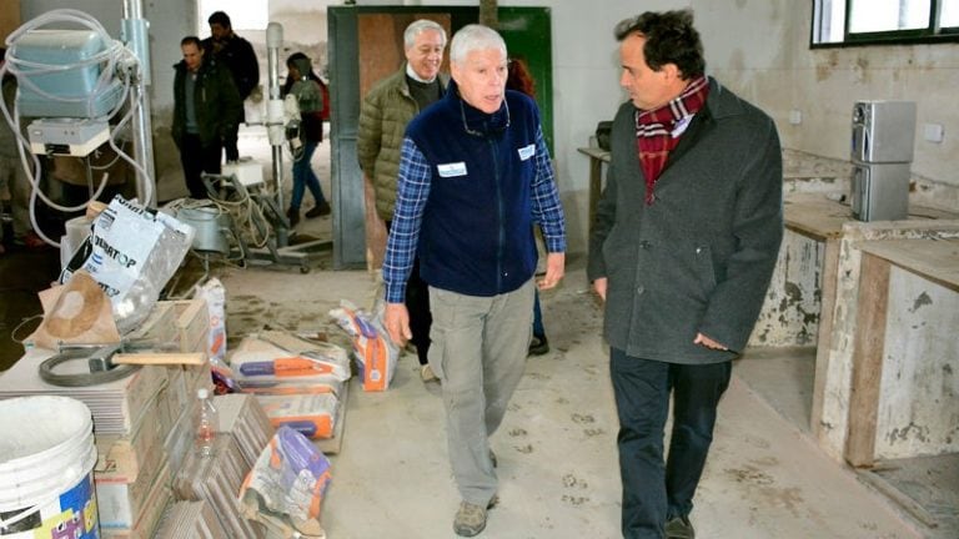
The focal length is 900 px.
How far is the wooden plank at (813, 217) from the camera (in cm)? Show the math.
Endpoints: (784, 201), (847, 222)
Physical size ~ 24.4 cm
Size in pixels = sqrt((847 - 784)**2 + (222 - 201)**2) = 66 px
Depth = focal length * physical size / size in pixels = 900 * 24.4 / 66 = 332.7 cm
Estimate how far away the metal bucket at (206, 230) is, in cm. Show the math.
Endpoints: (177, 217), (227, 217)
Physical size ~ 28.7 cm
Size in pixels = 227 - 177 = 50 px
Depth = focal length * physical size / size in pixels = 900 * 28.7 / 50 = 516.6 cm
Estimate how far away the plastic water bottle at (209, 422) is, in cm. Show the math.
Endpoints: (206, 389), (206, 457)
Physical size ~ 19.8 cm
Size in pixels = 457 - 389 = 68 px
Depth = focal length * physical size / size in pixels = 900 * 19.8 / 68 = 262.1 cm
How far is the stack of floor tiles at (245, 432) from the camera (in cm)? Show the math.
Endpoints: (214, 396), (260, 453)
Physical size ~ 23.3 cm
Size in pixels = sqrt((260 - 214)**2 + (453 - 396)**2) = 73 px
Depth = focal length * physical size / size in pixels = 900 * 23.3 / 73 = 287.3 cm
